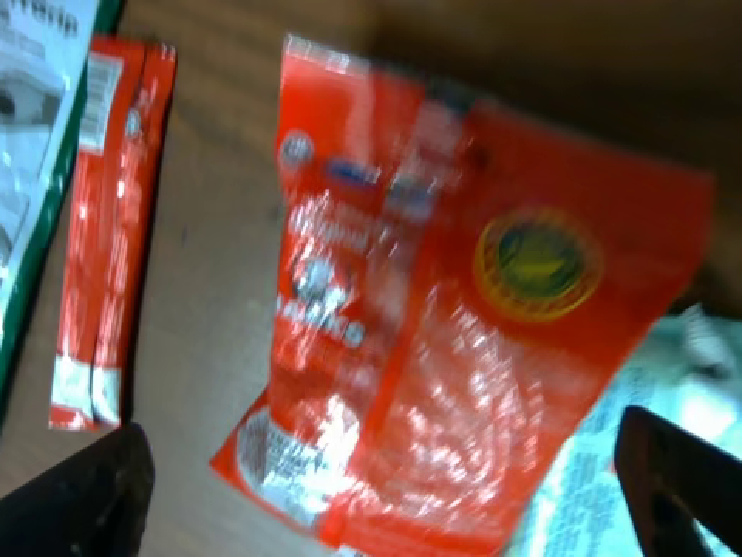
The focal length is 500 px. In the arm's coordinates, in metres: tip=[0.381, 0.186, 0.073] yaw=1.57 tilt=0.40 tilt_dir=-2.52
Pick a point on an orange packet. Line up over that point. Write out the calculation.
Orange packet: pixel (130, 67)
Where the gripper would land: (409, 387)
Gap right in the image ≈ -0.107 m
Gap up in the image ≈ 0.100 m
Image right, in the arm's axes = (cos(yaw), sin(yaw)) = (cos(1.57), sin(1.57)) = (0.001, 1.000)
Image up, in the arm's axes = (-sin(yaw), cos(yaw)) = (-1.000, 0.001)
Move = gap right × image right + gap up × image up = -0.107 × (0.001, 1.000) + 0.100 × (-1.000, 0.001) = (-0.100, -0.107) m
Target = tip + move = (0.381, 0.186) + (-0.100, -0.107) = (0.281, 0.079) m
Length of the move = √((-0.100)² + (-0.107)²) = 0.146 m
Lined up before moving (within 0.02 m)? 0.146 ≥ 0.02, so no
